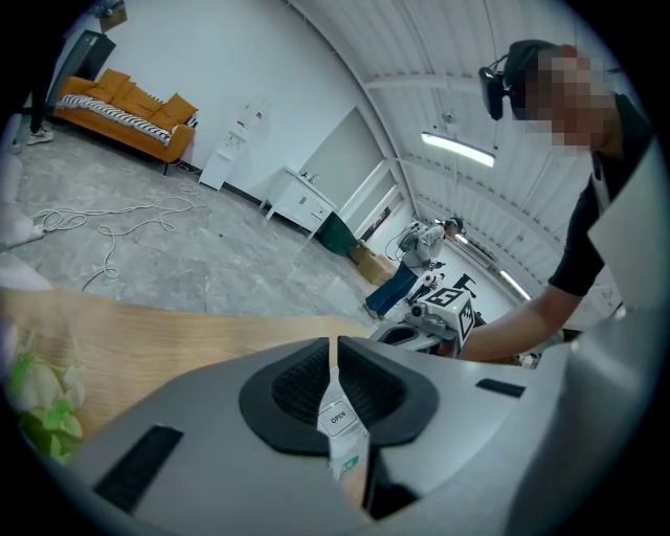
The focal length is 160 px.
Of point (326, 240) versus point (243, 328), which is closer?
point (243, 328)

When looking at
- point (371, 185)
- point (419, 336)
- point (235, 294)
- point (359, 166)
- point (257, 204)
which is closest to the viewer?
point (419, 336)

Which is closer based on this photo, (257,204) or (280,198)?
(280,198)

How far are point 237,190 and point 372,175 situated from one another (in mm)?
2968

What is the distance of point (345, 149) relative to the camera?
8.740 ft

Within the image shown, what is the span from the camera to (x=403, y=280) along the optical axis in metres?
1.82

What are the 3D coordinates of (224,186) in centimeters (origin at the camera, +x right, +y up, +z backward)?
(-158.9, 112.5, -191.3)

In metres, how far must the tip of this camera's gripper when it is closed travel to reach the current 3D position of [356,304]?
1.90

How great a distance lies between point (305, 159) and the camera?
7.689 feet

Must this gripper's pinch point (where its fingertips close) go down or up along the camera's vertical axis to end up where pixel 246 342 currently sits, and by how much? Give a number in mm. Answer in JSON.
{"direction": "down", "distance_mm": 60}

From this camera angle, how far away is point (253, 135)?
1.69 metres

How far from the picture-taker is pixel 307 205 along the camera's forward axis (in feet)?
7.95

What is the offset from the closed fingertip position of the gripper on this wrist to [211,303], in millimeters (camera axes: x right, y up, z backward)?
(-598, -141, -538)

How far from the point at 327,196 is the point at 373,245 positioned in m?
2.38

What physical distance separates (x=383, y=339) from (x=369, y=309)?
1.87 metres

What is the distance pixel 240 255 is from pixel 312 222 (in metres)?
1.77

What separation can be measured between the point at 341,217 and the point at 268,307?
10.497ft

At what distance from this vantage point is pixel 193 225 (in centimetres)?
92.3

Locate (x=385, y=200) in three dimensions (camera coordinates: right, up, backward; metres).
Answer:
(1.511, 1.811, -4.227)

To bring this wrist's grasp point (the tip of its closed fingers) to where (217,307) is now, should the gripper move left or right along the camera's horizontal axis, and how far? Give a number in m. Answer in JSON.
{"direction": "left", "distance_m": 0.573}

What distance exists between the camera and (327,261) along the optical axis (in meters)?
2.58

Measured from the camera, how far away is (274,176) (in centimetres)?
226.4

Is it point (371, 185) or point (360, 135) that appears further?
point (371, 185)

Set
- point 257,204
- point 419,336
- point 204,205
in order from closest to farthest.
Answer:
point 419,336 < point 204,205 < point 257,204

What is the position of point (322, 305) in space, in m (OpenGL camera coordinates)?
(-0.091, -0.375, -1.383)

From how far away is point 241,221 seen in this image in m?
1.54

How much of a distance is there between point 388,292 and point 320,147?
260.6cm
